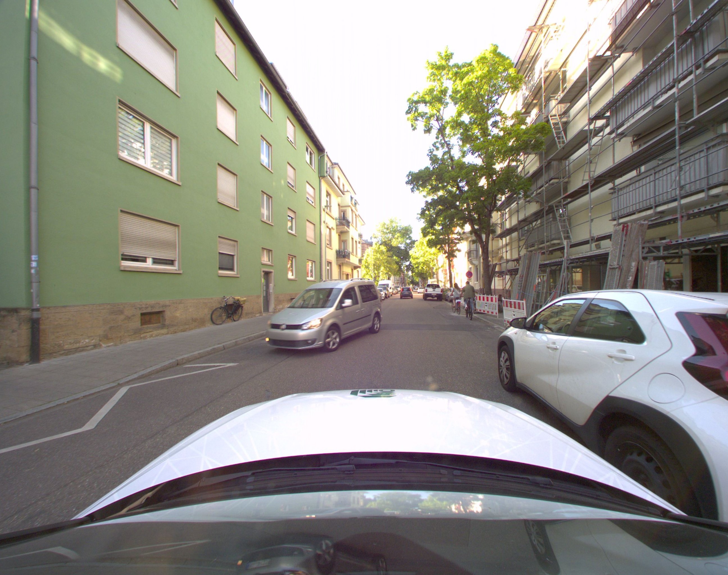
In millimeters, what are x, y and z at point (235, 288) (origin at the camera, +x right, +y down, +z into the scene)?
(-5937, 130, 12134)

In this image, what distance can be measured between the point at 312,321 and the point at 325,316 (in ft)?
1.13

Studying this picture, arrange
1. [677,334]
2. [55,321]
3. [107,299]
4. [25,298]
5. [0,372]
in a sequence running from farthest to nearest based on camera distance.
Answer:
[107,299], [55,321], [25,298], [0,372], [677,334]

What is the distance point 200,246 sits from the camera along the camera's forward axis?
1015 cm

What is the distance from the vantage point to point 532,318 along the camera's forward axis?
3.42 m

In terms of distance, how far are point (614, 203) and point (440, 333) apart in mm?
6914

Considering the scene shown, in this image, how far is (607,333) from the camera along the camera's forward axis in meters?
2.14

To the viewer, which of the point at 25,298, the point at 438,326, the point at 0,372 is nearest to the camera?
the point at 0,372

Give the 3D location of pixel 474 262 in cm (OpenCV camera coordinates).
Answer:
(1148, -254, 2974)

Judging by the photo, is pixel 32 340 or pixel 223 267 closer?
pixel 32 340

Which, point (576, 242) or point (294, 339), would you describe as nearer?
point (294, 339)

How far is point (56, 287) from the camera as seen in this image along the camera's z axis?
19.8ft

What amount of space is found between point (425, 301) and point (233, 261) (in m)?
18.4

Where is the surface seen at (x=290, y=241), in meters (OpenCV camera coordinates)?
(-5.13, -2.87, 17.72)

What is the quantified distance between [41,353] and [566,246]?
53.9 feet

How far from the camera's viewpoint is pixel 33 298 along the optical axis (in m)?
5.65

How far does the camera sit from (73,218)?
634 cm

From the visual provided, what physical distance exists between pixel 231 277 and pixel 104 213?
5135 mm

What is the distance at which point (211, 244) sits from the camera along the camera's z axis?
10668 millimetres

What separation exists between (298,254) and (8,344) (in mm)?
14016

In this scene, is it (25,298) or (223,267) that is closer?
(25,298)

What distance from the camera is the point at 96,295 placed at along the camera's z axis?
680 cm

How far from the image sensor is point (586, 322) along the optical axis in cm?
242
